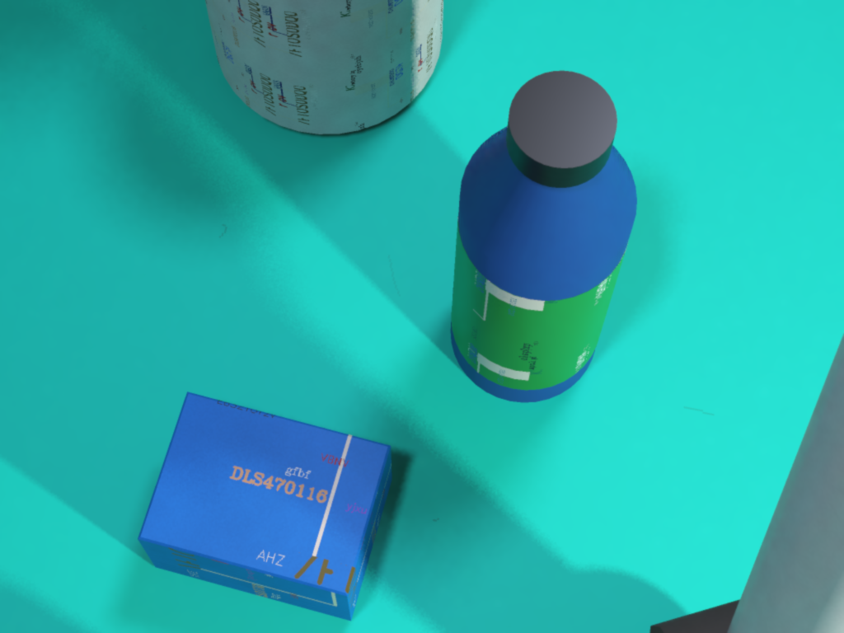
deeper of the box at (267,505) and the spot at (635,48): spot at (635,48)
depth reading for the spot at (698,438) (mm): 630
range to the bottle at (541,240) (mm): 509
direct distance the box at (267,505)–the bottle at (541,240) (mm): 137
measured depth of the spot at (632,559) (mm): 615
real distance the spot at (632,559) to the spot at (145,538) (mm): 171
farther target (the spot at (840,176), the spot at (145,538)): spot at (840,176)
